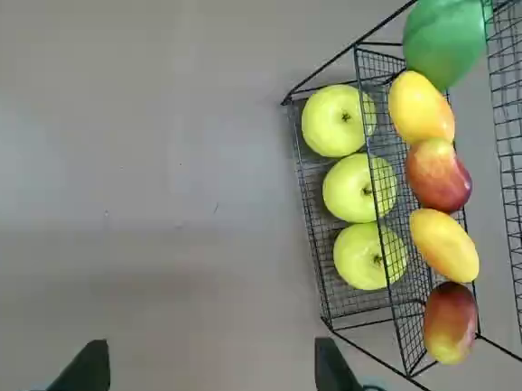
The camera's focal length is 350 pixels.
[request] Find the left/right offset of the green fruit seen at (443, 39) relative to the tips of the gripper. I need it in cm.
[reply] right 21.3
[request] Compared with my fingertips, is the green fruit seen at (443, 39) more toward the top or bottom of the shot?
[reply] top
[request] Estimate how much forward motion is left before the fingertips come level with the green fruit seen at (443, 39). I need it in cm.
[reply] 21.0
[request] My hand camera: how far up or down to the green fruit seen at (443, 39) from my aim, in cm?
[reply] up 20.7
